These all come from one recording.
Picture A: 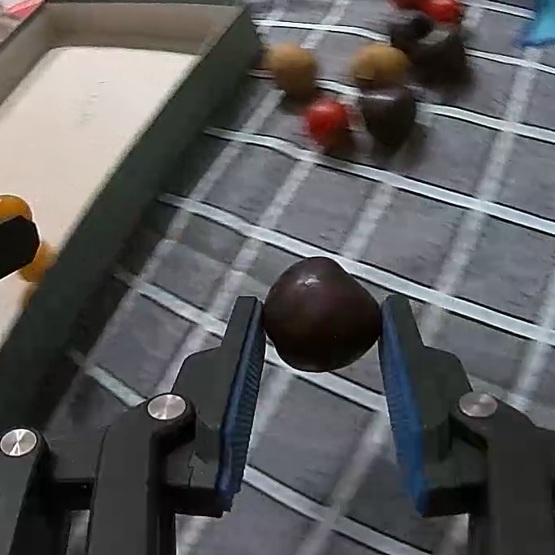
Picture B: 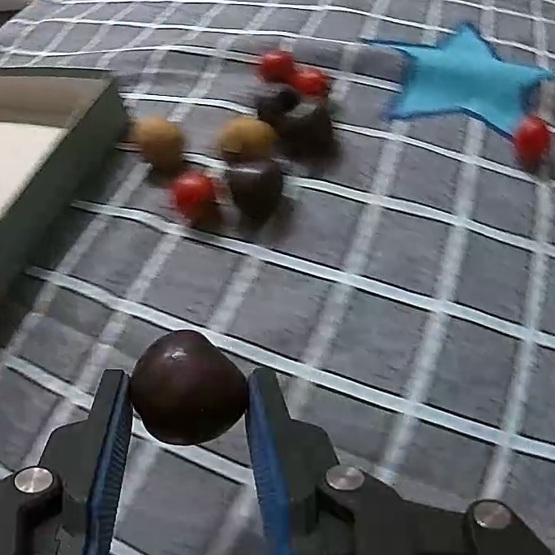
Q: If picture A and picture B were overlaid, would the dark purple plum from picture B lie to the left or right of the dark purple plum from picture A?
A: left
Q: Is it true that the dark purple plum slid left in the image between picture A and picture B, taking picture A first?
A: yes
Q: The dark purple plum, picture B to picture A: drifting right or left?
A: right
